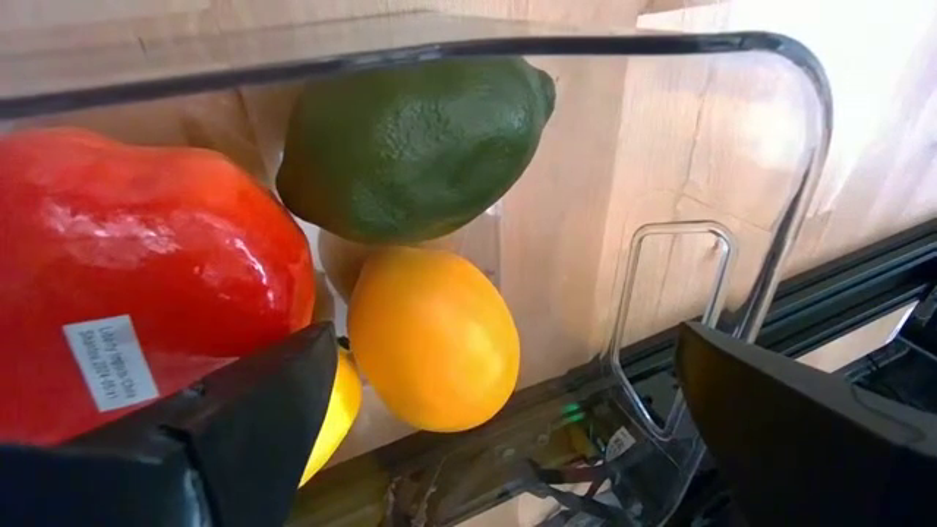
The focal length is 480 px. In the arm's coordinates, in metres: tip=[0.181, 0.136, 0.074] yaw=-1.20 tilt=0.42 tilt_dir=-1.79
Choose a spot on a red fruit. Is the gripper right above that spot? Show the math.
Red fruit: pixel (132, 278)
Where the gripper would land: (414, 192)
Error right in the picture: about -0.070 m
Error up in the picture: about 0.026 m (as if seen from straight overhead; perspective puts the point's pixel below the landing spot)
Picture right, in the arm's axes = (cos(yaw), sin(yaw)) = (cos(-1.20), sin(-1.20)) = (0.362, -0.932)
Picture up, in the arm's axes = (-sin(yaw), cos(yaw)) = (0.932, 0.362)
Move = error right * picture right + error up * picture up = -0.070 * (0.362, -0.932) + 0.026 * (0.932, 0.362) = (-0.001, 0.075) m
Goal = tip + move = (0.181, 0.136) + (-0.001, 0.075) = (0.180, 0.211) m
Distance to move = sqrt((-0.001)^2 + 0.075^2) = 0.075 m
Lined up (within 0.02 m)? 0.075 >= 0.02, so no
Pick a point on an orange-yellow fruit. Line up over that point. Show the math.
Orange-yellow fruit: pixel (432, 337)
Where the gripper would land: (414, 192)
Error right in the picture: about -0.008 m (as if seen from straight overhead; perspective puts the point's pixel right of the landing spot)
Error up in the picture: about -0.027 m
Picture right, in the arm's axes = (cos(yaw), sin(yaw)) = (cos(-1.20), sin(-1.20)) = (0.362, -0.932)
Picture up, in the arm's axes = (-sin(yaw), cos(yaw)) = (0.932, 0.362)
Move = error right * picture right + error up * picture up = -0.008 * (0.362, -0.932) + (-0.027) * (0.932, 0.362) = (-0.028, -0.002) m
Goal = tip + move = (0.181, 0.136) + (-0.028, -0.002) = (0.153, 0.134) m
Distance to move = sqrt((-0.028)^2 + (-0.002)^2) = 0.028 m
Lined up already (within 0.02 m)? 0.028 >= 0.02, so no
